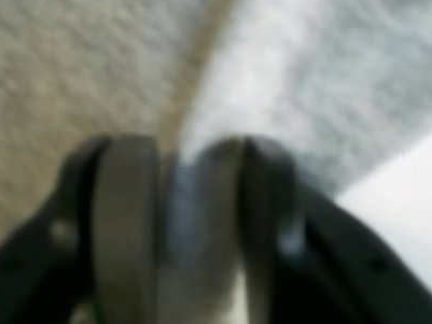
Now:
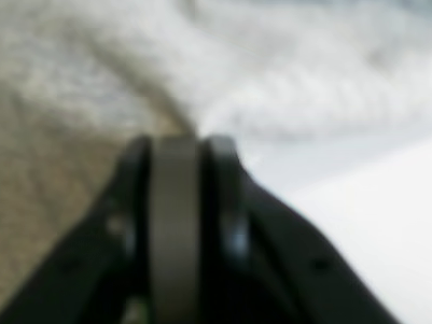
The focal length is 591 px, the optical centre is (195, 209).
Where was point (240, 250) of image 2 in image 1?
on the gripper
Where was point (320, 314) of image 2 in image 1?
on the gripper
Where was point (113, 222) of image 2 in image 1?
on the gripper
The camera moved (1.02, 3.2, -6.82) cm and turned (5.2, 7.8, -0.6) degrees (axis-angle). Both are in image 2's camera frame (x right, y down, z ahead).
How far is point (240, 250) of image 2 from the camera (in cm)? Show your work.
Same point in image 1: it moves with the camera, so can't triangulate
Depth ≈ 9.0 cm
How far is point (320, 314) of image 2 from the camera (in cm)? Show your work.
Same point in image 1: it moves with the camera, so can't triangulate
Depth ≈ 7.3 cm
